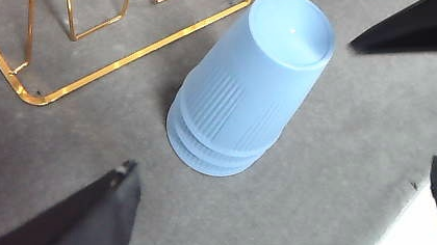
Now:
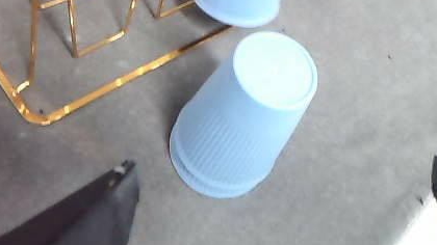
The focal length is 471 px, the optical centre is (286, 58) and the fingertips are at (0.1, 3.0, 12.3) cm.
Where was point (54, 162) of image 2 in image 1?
[51, 142]
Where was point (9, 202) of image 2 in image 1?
[7, 180]
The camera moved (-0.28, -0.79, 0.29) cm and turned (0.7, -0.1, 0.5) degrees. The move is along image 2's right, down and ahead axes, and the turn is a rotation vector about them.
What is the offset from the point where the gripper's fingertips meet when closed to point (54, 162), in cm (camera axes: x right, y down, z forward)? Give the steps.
Same point in image 1: (51, 142)
Lens distortion: small
With the camera's turn undone = (51, 142) rotated by (-0.7, 0.1, -0.5) degrees = (52, 150)
Parallax in y = 150 - 162 = -12 px
Pixels from centre = 150 - 58 = 92 px
Depth = (focal length × move down - pixels from centre × move ahead) / parallax = (471 × (-0.79) - 92 × 0.29) / (-12) = (-372.09 - 26.68) / (-12) = -398.77 / (-12) = 33.2 cm
Right of the camera ≈ -16.2 cm
Down from the camera ≈ 7.3 cm
From the fingertips = (right, down, depth) - fingertips = (-16.2, 7.3, 33.2) - (0.1, 3.0, 12.3) = (-16.3, 4.3, 20.9) cm
Between the fingers? no
